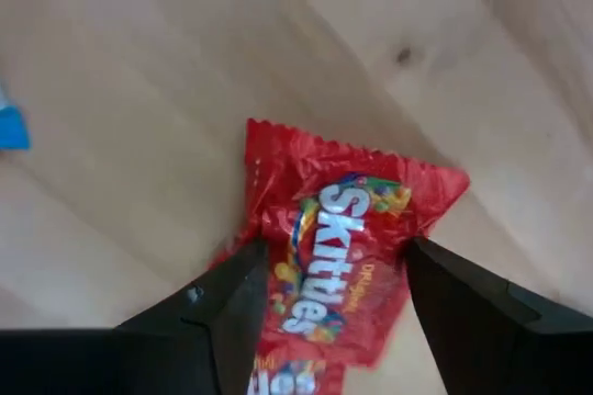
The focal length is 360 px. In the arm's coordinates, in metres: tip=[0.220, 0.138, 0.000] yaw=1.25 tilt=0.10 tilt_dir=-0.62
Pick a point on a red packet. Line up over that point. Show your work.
Red packet: pixel (335, 264)
Going straight down, the gripper lands at: (347, 256)
Gap right in the image ≈ -0.004 m
Gap up in the image ≈ -0.003 m
Image right, in the arm's axes = (cos(yaw), sin(yaw)) = (cos(1.25), sin(1.25)) = (0.315, 0.949)
Image up, in the arm's axes = (-sin(yaw), cos(yaw)) = (-0.949, 0.315)
Move = gap right × image right + gap up × image up = -0.004 × (0.315, 0.949) + (-0.003) × (-0.949, 0.315) = (0.002, -0.005) m
Goal = tip + move = (0.220, 0.138) + (0.002, -0.005) = (0.222, 0.133) m
Length of the move = √(0.002² + (-0.005)²) = 0.005 m
Lined up to begin with (within 0.02 m)? 0.005 < 0.02, so yes
